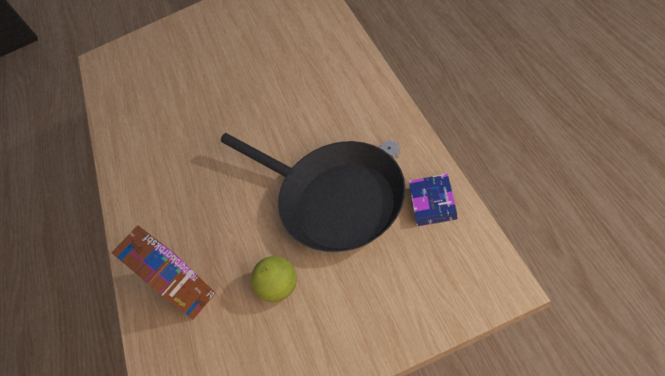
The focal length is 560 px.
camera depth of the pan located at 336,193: 1.08 m
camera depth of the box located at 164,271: 0.89 m
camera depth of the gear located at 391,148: 1.09 m
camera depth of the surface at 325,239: 1.03 m
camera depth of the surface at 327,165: 1.11 m
